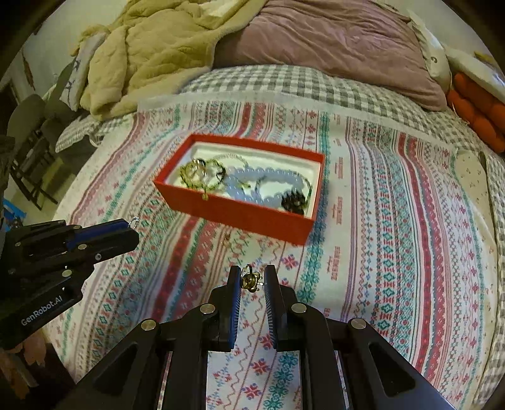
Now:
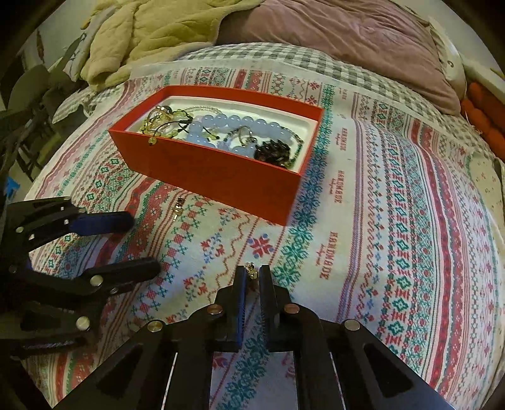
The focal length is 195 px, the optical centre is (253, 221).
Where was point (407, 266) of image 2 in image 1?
[392, 264]
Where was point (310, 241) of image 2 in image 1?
[321, 255]
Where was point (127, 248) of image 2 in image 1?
[187, 274]
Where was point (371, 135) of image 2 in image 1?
[362, 160]
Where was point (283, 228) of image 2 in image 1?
[303, 247]
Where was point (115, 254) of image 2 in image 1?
[178, 281]
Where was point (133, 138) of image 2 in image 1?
[182, 192]
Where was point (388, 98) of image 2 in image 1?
[377, 114]
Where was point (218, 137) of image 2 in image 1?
[249, 186]
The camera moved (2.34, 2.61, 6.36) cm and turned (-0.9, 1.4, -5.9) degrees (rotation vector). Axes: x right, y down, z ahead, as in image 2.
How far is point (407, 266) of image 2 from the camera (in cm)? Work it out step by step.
Match in image 1: (392, 264)
Lens distortion: too large to triangulate
Estimated depth ≈ 12.0 cm
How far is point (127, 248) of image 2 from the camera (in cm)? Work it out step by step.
Match in image 1: (187, 274)
Lens distortion: too large to triangulate
Estimated depth ≈ 13.5 cm
